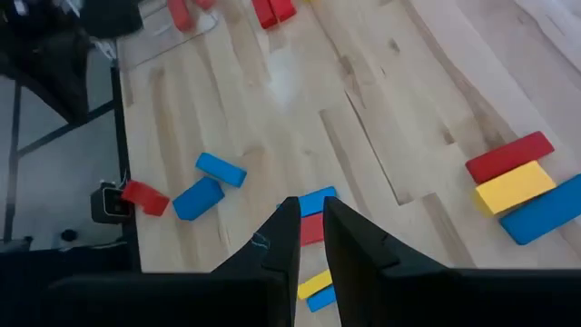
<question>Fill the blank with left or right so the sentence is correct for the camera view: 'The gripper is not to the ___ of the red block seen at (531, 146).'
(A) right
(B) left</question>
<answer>(A) right</answer>
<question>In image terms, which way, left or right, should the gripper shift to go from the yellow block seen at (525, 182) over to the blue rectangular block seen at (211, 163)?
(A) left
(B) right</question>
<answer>(A) left</answer>
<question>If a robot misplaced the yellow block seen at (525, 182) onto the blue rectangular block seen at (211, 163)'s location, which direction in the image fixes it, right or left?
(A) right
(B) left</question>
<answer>(A) right</answer>
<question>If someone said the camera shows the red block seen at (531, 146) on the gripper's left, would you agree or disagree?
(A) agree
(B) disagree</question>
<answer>(B) disagree</answer>
